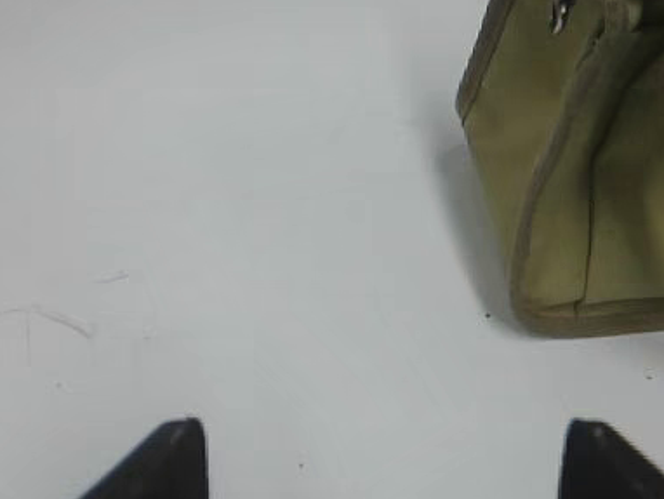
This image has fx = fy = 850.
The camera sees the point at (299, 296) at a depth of 39.5 cm.
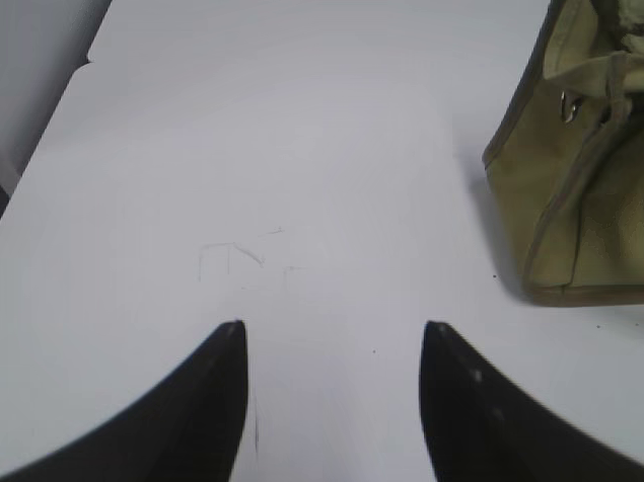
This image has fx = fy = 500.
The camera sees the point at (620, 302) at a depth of 36.3 cm.
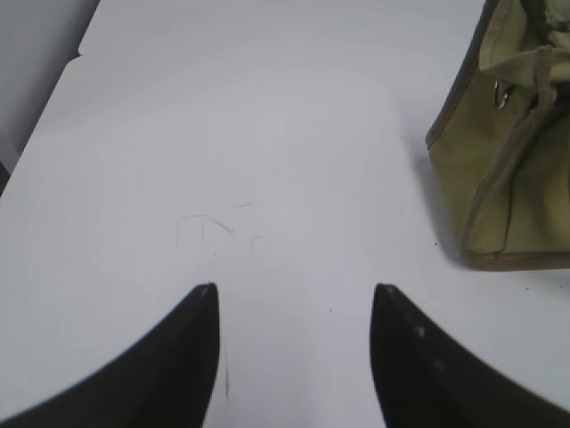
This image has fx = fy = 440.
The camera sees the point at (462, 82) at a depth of 36.3 cm.
